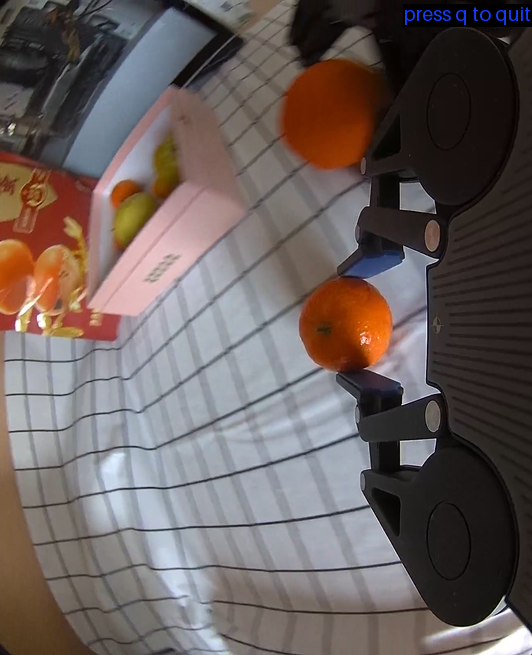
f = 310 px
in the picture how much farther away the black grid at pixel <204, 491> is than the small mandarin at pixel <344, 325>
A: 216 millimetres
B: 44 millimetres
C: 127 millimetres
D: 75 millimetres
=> C
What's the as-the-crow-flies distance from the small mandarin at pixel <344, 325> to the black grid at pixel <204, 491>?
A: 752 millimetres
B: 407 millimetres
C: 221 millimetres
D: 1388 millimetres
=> C
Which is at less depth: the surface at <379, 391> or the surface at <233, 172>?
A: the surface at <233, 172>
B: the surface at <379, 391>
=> B
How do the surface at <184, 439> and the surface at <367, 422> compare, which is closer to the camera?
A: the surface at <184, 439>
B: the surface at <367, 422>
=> B
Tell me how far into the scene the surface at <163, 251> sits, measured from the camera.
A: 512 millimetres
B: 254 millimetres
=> B
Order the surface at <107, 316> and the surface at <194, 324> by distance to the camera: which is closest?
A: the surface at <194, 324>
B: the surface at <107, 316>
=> A
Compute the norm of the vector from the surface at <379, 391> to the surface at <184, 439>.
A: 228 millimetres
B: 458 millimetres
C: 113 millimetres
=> A
